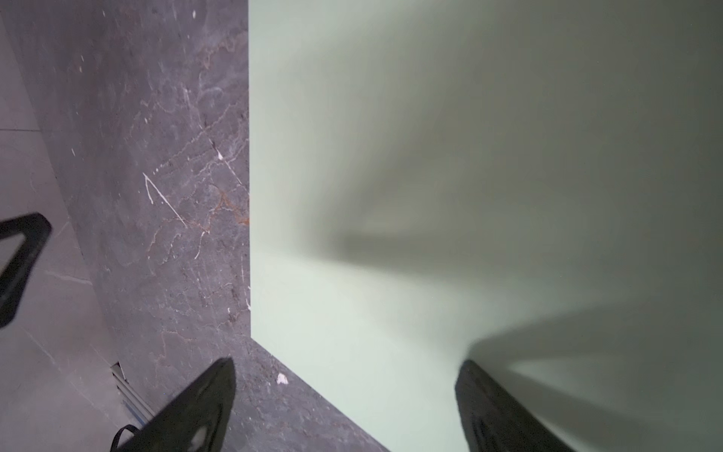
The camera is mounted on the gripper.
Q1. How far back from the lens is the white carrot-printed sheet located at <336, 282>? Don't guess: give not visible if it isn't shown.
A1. not visible

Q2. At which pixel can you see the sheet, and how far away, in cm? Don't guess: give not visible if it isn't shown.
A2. <469, 157>, 8.1 centimeters

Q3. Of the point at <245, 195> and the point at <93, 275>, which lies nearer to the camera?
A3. The point at <245, 195>.

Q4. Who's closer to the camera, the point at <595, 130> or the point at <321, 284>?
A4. The point at <595, 130>.

